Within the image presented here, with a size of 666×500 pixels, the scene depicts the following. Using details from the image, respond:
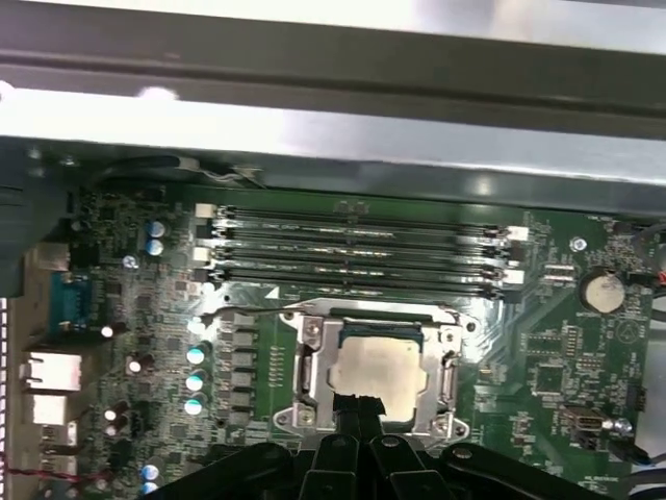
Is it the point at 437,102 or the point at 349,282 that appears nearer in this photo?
the point at 437,102

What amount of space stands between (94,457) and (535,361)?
0.788 ft

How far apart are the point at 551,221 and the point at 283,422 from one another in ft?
0.576

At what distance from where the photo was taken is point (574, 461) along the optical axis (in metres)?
0.223

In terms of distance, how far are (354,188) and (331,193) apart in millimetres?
15

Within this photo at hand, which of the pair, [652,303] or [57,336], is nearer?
[57,336]

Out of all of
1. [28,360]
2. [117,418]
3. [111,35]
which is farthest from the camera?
[117,418]

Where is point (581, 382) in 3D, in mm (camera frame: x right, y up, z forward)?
(135, -68, 220)

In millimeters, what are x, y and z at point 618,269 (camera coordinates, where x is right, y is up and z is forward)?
(151, -7, 215)

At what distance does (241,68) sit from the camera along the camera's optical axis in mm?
59

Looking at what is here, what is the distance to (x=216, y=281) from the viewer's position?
0.208 metres

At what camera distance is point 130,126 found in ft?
0.198

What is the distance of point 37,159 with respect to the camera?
5.64 inches

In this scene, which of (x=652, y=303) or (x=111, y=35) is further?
(x=652, y=303)

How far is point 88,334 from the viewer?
8.22 inches

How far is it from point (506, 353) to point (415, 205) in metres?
0.093

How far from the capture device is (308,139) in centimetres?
6.1

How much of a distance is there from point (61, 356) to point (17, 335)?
2.0cm

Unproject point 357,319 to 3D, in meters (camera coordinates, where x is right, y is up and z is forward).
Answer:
(0.013, -0.032, 0.211)

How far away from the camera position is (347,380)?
0.210 meters

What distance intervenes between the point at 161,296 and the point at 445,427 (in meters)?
0.163

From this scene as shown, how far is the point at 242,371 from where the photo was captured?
21.2 centimetres

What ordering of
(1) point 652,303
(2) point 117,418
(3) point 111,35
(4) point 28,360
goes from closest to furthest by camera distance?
(3) point 111,35 < (4) point 28,360 < (2) point 117,418 < (1) point 652,303
